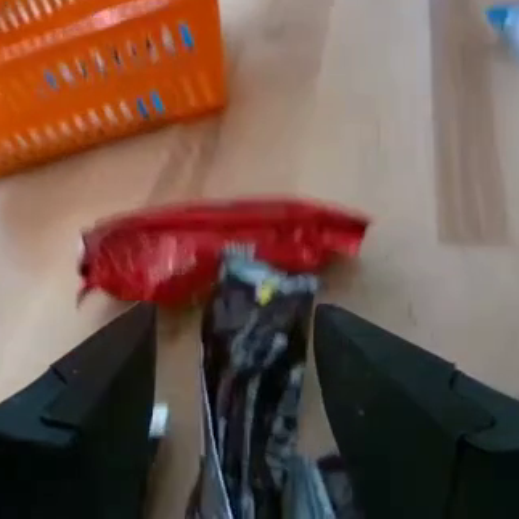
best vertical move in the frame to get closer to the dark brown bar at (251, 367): down
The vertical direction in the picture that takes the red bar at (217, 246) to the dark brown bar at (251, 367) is down.
